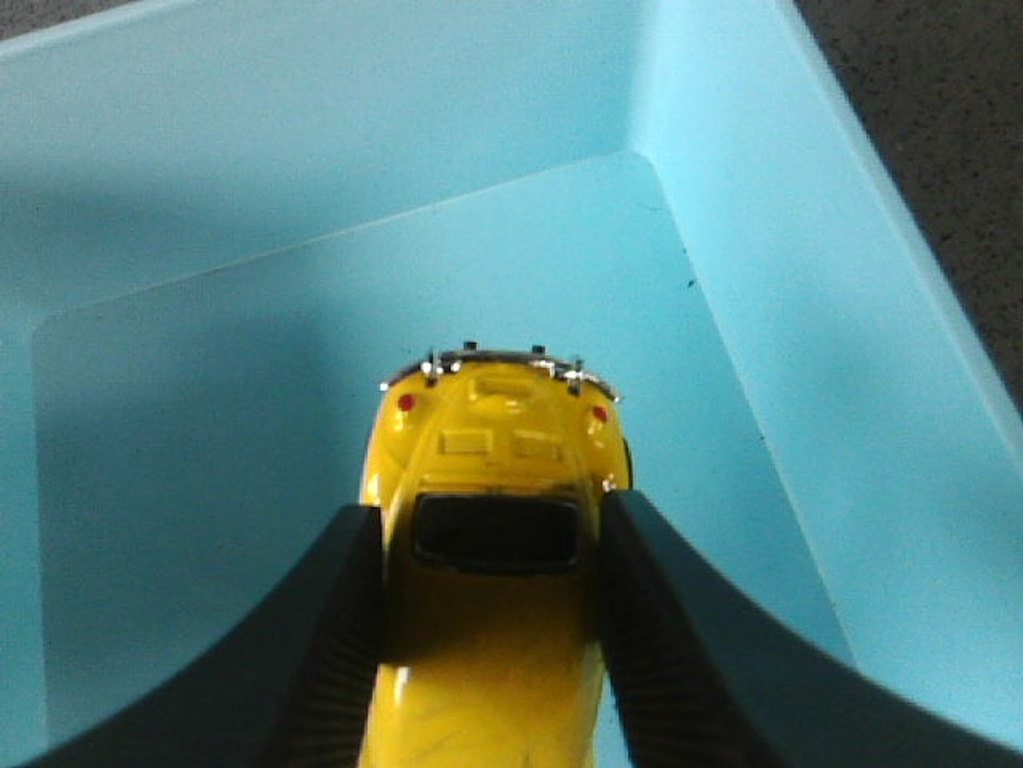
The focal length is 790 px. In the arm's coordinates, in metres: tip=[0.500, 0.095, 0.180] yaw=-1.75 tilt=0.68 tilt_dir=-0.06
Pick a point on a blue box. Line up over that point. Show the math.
Blue box: pixel (264, 199)
Where the gripper would land: (509, 576)
Offset right in the picture ≈ -0.085 m
Offset up in the picture ≈ 0.115 m
Picture right, in the arm's axes = (cos(yaw), sin(yaw)) = (cos(-1.75), sin(-1.75)) = (-0.178, -0.984)
Picture up, in the arm's axes = (-sin(yaw), cos(yaw)) = (0.984, -0.178)
Move = offset right × picture right + offset up × picture up = -0.085 × (-0.178, -0.984) + 0.115 × (0.984, -0.178) = (0.128, 0.063) m
New position = tip + move = (0.500, 0.095) + (0.128, 0.063) = (0.628, 0.158) m
Length of the move = √(0.128² + 0.063²) = 0.143 m
Lined up before moving (within 0.02 m)? 0.143 ≥ 0.02, so no
